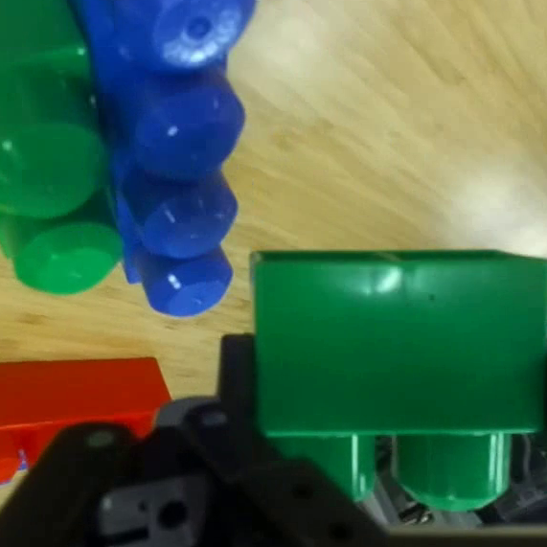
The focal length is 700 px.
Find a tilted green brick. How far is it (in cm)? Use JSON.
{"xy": [402, 346], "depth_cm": 14.3}
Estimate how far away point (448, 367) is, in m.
0.144
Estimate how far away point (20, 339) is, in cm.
37.5
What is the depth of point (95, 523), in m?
0.099
